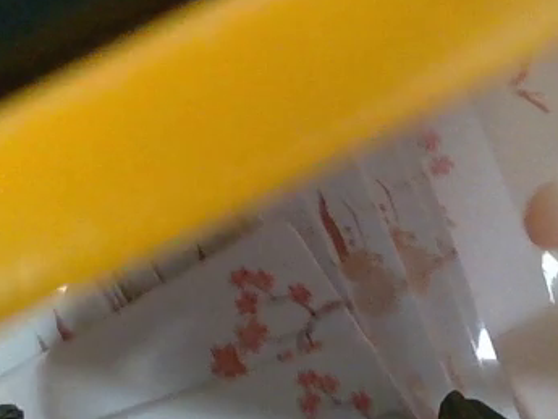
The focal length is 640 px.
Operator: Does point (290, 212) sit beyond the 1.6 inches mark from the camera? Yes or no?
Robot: Yes.
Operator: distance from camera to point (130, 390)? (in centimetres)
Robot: It's about 9.7 centimetres away.
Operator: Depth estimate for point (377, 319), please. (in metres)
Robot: About 0.101 metres from the camera.
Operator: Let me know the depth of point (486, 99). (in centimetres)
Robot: About 10.1 centimetres.
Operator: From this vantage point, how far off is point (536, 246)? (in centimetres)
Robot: The depth is 10.7 centimetres.
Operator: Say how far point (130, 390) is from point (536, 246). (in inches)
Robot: roughly 2.8 inches
